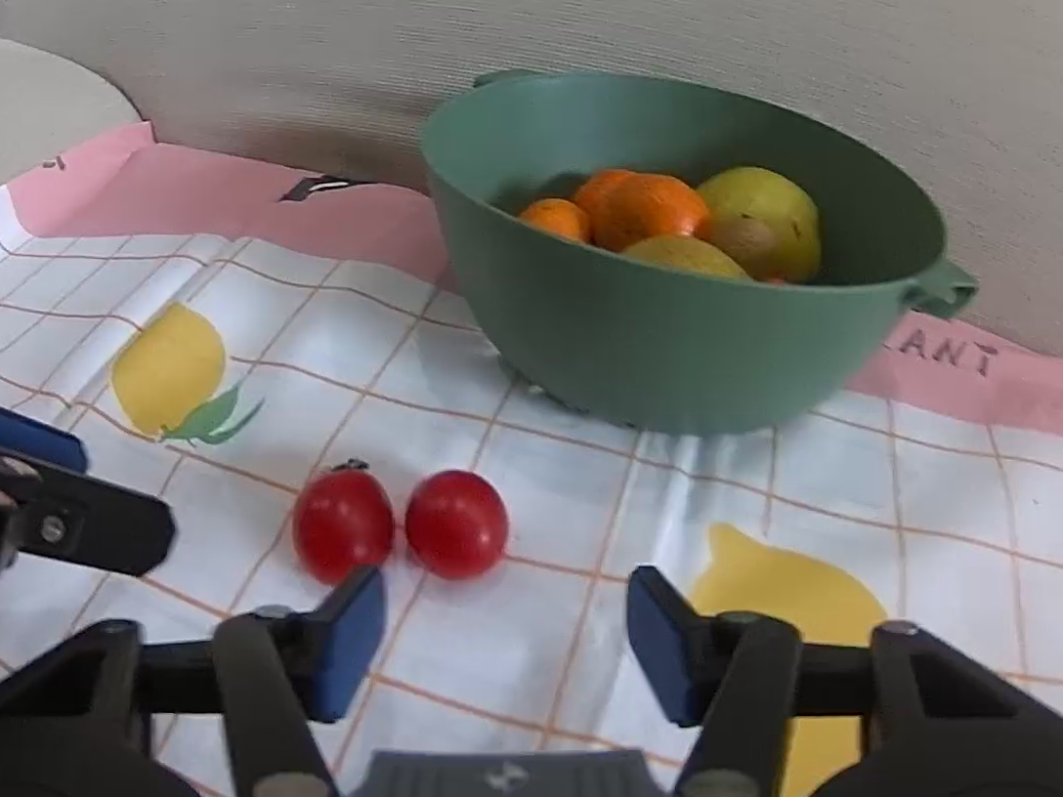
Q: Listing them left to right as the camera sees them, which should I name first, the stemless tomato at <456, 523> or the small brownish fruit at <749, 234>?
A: the stemless tomato
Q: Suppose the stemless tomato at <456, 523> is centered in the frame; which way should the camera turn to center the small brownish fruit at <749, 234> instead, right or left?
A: right
